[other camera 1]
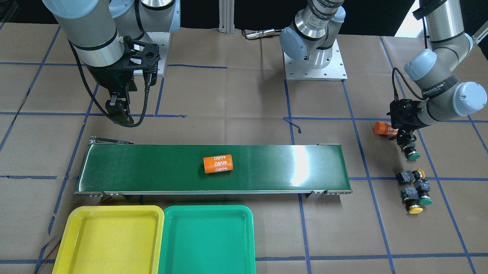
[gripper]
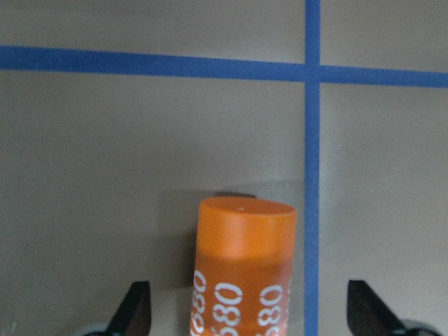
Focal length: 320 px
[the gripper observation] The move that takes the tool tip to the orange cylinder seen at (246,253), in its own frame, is 0.004 meters left, 0.024 meters up and 0.019 meters back.
